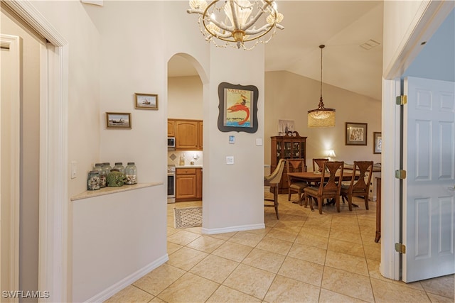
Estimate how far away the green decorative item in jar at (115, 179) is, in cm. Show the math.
Edges: (106, 178), (125, 178)
Actual size ≈ 18.2 cm
Size in the image = 125 - 106 = 19 px
Focal length ≈ 210 px
Depth = focal length · actual size / size in the image = 210 · 18.2 / 19 = 201.2 cm
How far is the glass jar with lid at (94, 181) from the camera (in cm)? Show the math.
Edges: (93, 170), (93, 190)
Actual size ≈ 17.3 cm
Size in the image = 190 - 170 = 20 px
Depth = focal length · actual size / size in the image = 210 · 17.3 / 20 = 181.7 cm
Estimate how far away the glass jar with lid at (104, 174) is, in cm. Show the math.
Edges: (105, 162), (105, 186)
Actual size ≈ 22.2 cm
Size in the image = 186 - 162 = 24 px
Depth = focal length · actual size / size in the image = 210 · 22.2 / 24 = 194.2 cm
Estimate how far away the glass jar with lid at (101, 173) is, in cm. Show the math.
Edges: (97, 163), (103, 187)
Actual size ≈ 22.6 cm
Size in the image = √((103 - 97)² + (187 - 163)²) = 25 px
Depth = focal length · actual size / size in the image = 210 · 22.6 / 25 = 189.8 cm
